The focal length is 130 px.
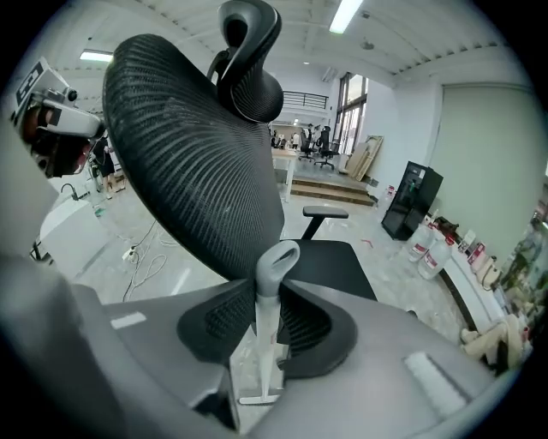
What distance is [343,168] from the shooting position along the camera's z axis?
339.6cm

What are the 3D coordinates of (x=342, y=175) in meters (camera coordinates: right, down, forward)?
(1.917, -1.091, 3.135)

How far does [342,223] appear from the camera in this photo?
1702 millimetres

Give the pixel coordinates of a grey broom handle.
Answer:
[271, 273]

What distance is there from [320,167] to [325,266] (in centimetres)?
374.5

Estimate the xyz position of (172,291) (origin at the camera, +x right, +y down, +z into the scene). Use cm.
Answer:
(-75.6, 58.1, 75.8)

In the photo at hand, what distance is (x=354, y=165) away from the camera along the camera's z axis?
116.90 inches

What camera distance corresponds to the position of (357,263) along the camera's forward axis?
1.951ft

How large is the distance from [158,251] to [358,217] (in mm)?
2706

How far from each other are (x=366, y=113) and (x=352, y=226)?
3.63 metres

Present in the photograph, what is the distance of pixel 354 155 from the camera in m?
3.10

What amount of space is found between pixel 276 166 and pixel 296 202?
1255 mm

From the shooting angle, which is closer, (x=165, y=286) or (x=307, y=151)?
(x=165, y=286)

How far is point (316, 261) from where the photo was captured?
0.59m

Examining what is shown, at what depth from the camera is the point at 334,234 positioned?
1.49 m

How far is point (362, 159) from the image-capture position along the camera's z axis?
2.72 m

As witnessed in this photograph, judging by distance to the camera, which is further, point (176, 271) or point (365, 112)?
point (365, 112)

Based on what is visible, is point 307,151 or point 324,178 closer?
point 324,178
